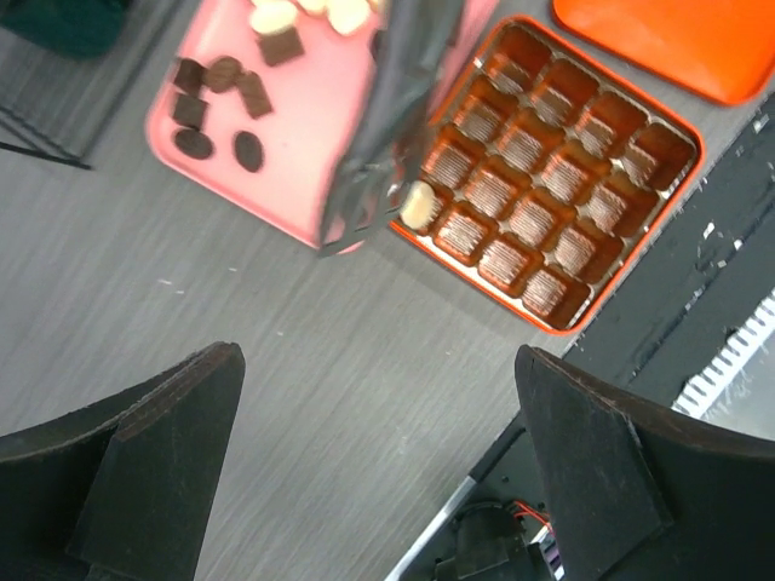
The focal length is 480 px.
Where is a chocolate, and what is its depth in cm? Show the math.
Position in the image: (281, 47)
Edge pixels: (262, 53), (299, 41)
Apparent size = sqrt((299 - 262)^2 + (53 - 41)^2) = 39 px
True size: about 3.3 cm
Depth = focal length * true size / apparent size = 480 * 3.3 / 39 = 40.6 cm
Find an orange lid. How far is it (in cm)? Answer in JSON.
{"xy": [715, 47], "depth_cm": 38.3}
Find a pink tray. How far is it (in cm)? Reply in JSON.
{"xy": [316, 91], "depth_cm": 41.2}
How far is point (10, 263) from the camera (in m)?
0.451
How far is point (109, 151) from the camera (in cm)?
43.4
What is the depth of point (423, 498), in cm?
44.2
